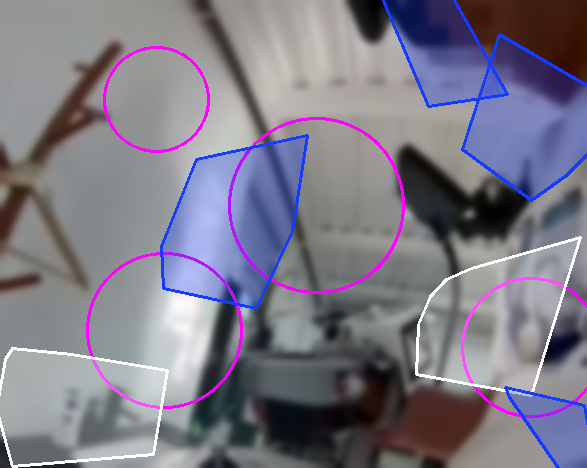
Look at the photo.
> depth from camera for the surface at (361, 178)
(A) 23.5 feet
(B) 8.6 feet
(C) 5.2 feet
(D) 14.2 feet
B
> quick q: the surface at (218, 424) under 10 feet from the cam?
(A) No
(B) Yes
B
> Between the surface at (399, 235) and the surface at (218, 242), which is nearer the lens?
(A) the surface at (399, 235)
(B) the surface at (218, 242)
B
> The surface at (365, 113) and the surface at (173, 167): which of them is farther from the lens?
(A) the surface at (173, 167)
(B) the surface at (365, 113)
B
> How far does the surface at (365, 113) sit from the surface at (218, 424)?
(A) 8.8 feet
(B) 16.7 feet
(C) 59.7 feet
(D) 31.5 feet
A
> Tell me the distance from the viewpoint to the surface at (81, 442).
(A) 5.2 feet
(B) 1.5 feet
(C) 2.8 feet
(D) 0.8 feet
B
